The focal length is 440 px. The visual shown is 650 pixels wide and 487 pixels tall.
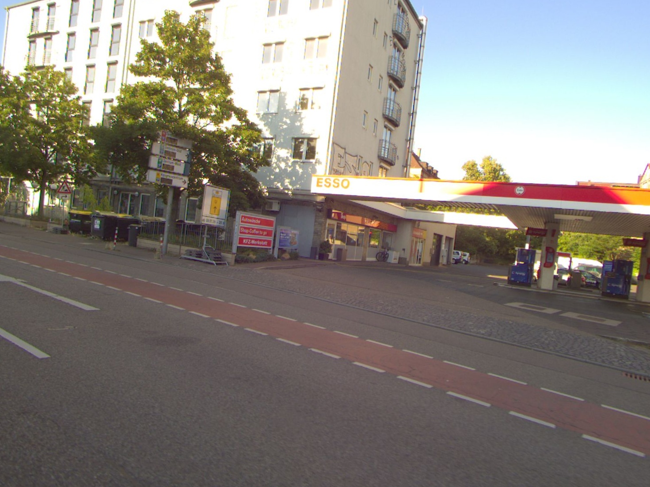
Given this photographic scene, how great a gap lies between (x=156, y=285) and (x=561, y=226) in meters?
22.1

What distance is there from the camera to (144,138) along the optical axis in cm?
1794

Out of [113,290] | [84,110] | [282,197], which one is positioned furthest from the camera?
[84,110]

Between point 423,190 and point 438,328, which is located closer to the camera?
point 438,328

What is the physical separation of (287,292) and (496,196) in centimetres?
1040

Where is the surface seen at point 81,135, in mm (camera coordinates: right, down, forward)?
(-15023, -6417, 27046)

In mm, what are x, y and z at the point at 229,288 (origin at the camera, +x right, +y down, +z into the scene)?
(-2704, 1228, 12430)

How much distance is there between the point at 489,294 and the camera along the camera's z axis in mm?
18346

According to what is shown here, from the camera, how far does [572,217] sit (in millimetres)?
20512

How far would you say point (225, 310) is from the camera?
8871 millimetres

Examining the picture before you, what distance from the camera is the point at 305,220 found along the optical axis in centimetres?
2453

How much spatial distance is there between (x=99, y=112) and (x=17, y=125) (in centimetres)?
841

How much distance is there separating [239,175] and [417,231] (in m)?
18.1

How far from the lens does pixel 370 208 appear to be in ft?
89.3

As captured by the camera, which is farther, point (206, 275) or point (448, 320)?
point (206, 275)

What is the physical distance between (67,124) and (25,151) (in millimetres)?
2809

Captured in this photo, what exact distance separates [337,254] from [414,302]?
12.9m

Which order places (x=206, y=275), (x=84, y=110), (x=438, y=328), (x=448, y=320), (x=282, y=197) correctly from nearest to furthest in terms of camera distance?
(x=438, y=328) < (x=448, y=320) < (x=206, y=275) < (x=282, y=197) < (x=84, y=110)

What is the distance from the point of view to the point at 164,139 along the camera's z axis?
18684mm

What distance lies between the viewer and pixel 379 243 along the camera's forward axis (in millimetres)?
31843

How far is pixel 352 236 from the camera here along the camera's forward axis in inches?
1139

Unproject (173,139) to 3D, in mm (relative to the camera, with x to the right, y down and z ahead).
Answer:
(-6590, -4339, 19020)

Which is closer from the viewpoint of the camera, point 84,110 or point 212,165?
point 212,165
